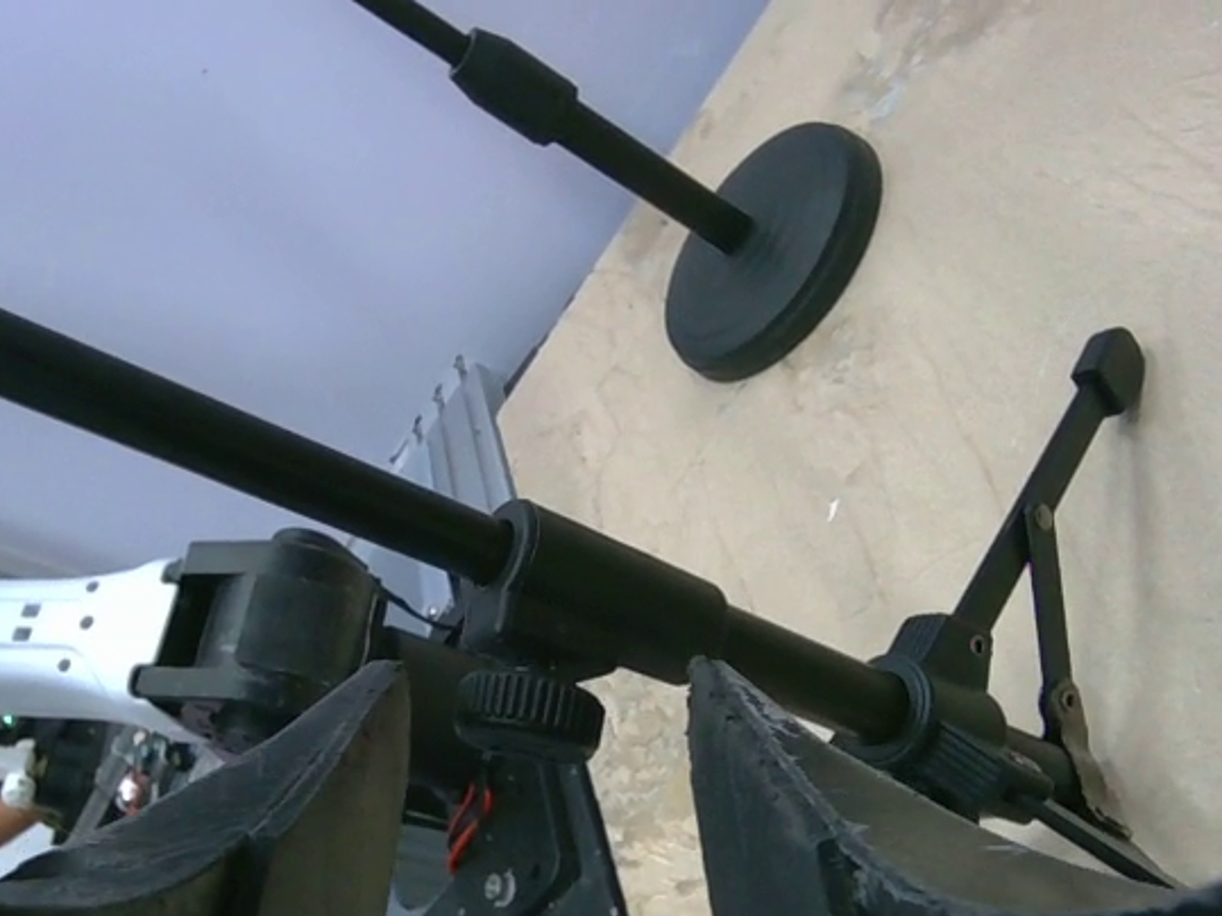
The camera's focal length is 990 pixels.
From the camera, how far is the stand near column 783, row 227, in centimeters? about 37.7 centimeters
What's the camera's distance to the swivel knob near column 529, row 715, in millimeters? about 141 millimeters
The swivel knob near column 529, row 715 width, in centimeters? about 1.2 centimeters
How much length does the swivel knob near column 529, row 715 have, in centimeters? about 2.1 centimeters
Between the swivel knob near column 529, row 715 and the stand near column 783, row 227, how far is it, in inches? about 11.6 inches
